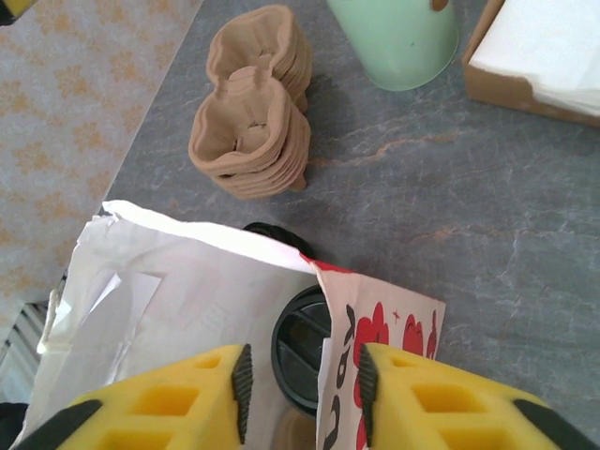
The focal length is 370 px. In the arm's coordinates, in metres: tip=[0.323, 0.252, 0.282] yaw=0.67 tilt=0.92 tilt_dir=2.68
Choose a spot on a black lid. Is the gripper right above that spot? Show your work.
Black lid: pixel (294, 360)
Going straight down, the gripper lands at: (331, 359)
Error right in the picture ≈ -0.080 m
Error up in the picture ≈ -0.003 m
Picture right, in the arm's axes = (cos(yaw), sin(yaw)) = (cos(0.67), sin(0.67)) = (0.784, 0.621)
Picture up, in the arm's axes = (-sin(yaw), cos(yaw)) = (-0.621, 0.784)
Move = error right × picture right + error up × picture up = -0.080 × (0.784, 0.621) + (-0.003) × (-0.621, 0.784) = (-0.061, -0.052) m
New position = tip + move = (0.323, 0.252) + (-0.061, -0.052) = (0.262, 0.200) m
Distance to move = √((-0.061)² + (-0.052)²) = 0.080 m
Lined up (within 0.02 m)? 0.080 ≥ 0.02, so no
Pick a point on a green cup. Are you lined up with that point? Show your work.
Green cup: pixel (403, 39)
Going straight down, the gripper lands at: (331, 359)
Error right in the picture ≈ 0.002 m
Error up in the picture ≈ 0.276 m
Picture right, in the arm's axes = (cos(yaw), sin(yaw)) = (cos(0.67), sin(0.67)) = (0.784, 0.621)
Picture up, in the arm's axes = (-sin(yaw), cos(yaw)) = (-0.621, 0.784)
Move = error right × picture right + error up × picture up = 0.002 × (0.784, 0.621) + 0.276 × (-0.621, 0.784) = (-0.170, 0.218) m
New position = tip + move = (0.323, 0.252) + (-0.170, 0.218) = (0.153, 0.470) m
Distance to move = √((-0.170)² + 0.218²) = 0.276 m
Lined up (within 0.02 m)? 0.276 ≥ 0.02, so no
